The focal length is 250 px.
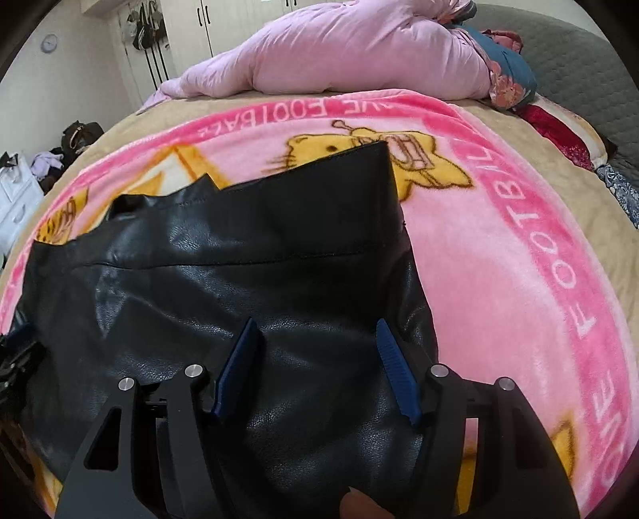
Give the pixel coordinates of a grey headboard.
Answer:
(578, 60)

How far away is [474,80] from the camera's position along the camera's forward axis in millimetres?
444

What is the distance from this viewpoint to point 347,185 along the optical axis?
0.119 metres

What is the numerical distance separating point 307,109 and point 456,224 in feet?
1.019

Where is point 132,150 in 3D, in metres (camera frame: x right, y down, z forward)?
(-0.433, -0.261, 0.408)

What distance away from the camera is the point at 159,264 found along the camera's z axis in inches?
5.51

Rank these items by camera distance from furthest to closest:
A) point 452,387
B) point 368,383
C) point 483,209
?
point 483,209, point 368,383, point 452,387

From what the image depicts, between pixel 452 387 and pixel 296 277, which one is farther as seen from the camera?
pixel 296 277

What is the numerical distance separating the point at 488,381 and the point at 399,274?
0.089m

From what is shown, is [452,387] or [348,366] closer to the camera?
[452,387]

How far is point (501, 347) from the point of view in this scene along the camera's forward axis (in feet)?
0.383

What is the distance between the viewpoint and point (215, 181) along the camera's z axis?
26.6 cm

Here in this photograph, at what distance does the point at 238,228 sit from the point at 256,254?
0.019m

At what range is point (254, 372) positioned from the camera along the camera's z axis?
107mm

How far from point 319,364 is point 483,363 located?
0.100 meters

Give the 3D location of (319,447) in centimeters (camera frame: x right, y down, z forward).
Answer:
(0.1, 8.0, 8.4)

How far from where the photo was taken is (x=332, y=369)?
109 millimetres

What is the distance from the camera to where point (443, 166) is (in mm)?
237
